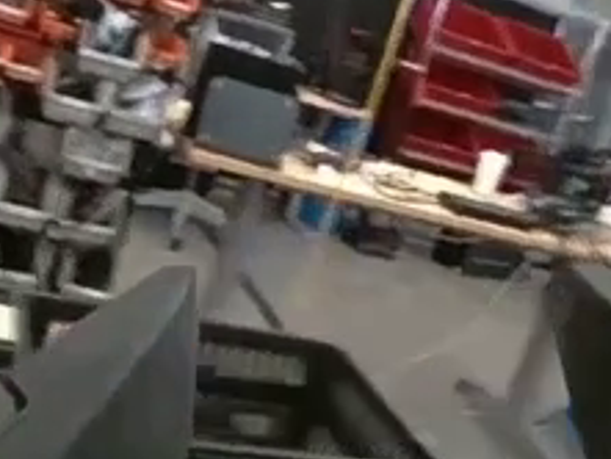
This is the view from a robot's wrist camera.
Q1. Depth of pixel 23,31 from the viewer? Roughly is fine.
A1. approximately 7 ft

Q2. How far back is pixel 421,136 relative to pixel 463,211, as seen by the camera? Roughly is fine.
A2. approximately 7 ft

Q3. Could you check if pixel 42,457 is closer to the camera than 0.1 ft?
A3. no

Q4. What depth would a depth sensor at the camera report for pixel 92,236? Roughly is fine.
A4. approximately 7 ft

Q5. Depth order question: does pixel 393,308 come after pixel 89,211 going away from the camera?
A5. yes

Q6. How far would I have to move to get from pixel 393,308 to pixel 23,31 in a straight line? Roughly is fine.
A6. approximately 8 ft

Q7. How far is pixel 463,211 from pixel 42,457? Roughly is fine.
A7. approximately 8 ft

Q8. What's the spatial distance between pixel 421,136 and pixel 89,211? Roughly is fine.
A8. approximately 9 ft

